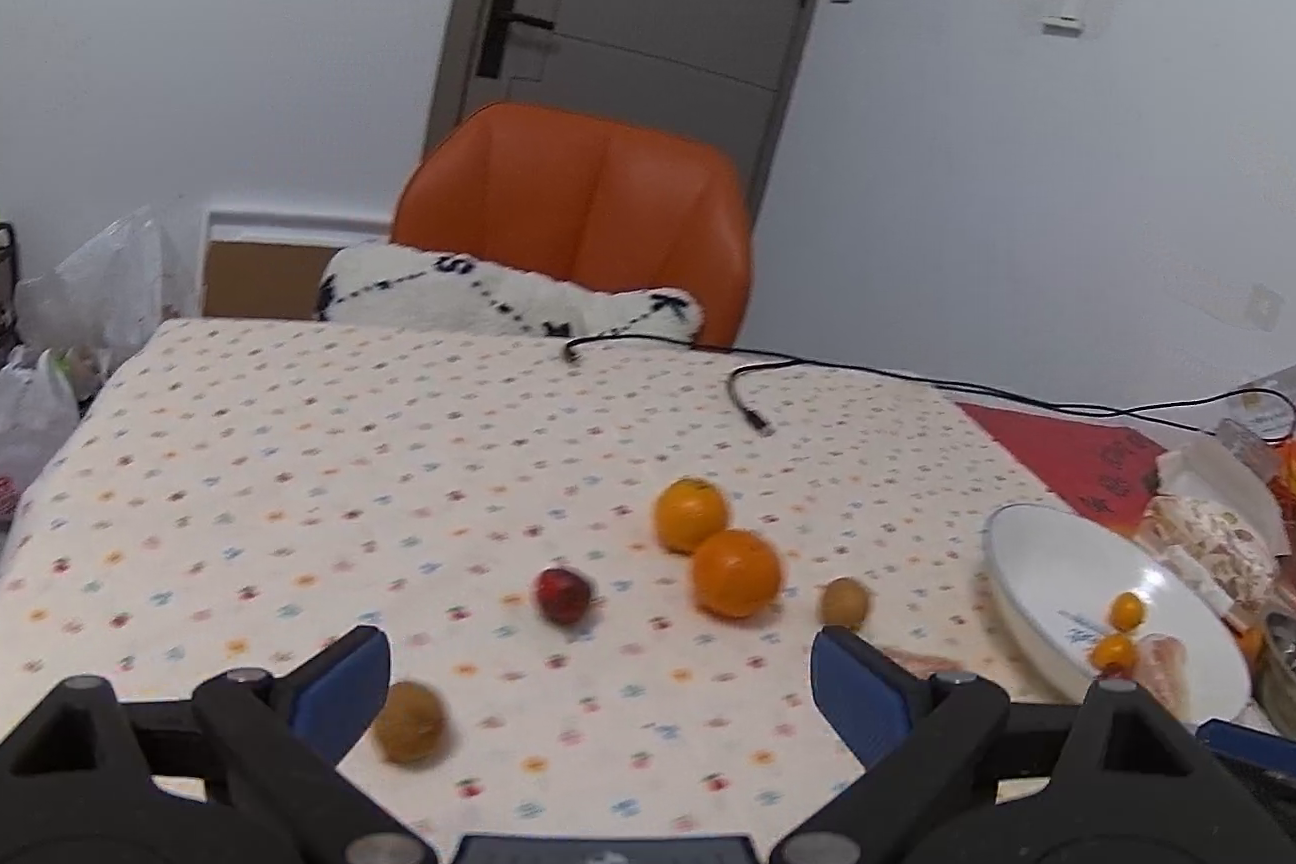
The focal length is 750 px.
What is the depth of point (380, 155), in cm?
156.6
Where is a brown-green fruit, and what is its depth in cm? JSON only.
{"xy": [408, 728], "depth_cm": 22.5}
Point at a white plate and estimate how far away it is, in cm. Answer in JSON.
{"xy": [1058, 570], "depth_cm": 42.6}
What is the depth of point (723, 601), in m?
0.330
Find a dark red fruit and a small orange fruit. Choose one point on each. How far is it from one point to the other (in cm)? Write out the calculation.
Dark red fruit: at (563, 593), depth: about 30.5 cm
Small orange fruit: at (736, 570), depth: about 32.8 cm
Offset across the image: about 7.6 cm
Depth offset = 32.8 - 30.5 = 2.3 cm
Straight-line distance = sqrt(offset across the image^2 + depth offset^2) = sqrt(7.6^2 + 2.3^2) = 7.9 cm
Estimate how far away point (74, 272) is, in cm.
121.3
